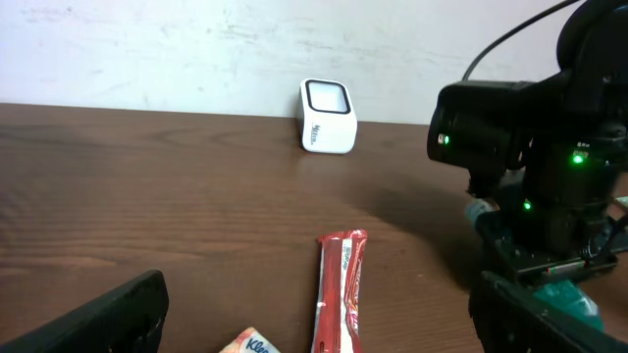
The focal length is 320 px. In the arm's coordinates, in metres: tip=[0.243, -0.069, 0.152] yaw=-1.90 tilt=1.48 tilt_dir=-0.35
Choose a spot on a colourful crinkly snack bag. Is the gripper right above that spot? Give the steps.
Colourful crinkly snack bag: pixel (349, 251)
Where the gripper would land: below the image
Offset right in the image: about 0.062 m
Offset up in the image: about 0.169 m
Image right, in the arm's axes = (cos(yaw), sin(yaw)) = (cos(-1.90), sin(-1.90)) = (-0.323, -0.946)
Image up, in the arm's axes = (-sin(yaw), cos(yaw)) = (0.946, -0.323)
Move = offset right * image right + offset up * image up = 0.062 * (-0.323, -0.946) + 0.169 * (0.946, -0.323) = (0.140, -0.113) m
New position = tip + move = (0.243, -0.069) + (0.140, -0.113) = (0.383, -0.182) m
Length of the move = sqrt(0.140^2 + (-0.113)^2) = 0.180 m
Lined up (within 0.02 m)? 0.180 >= 0.02, so no
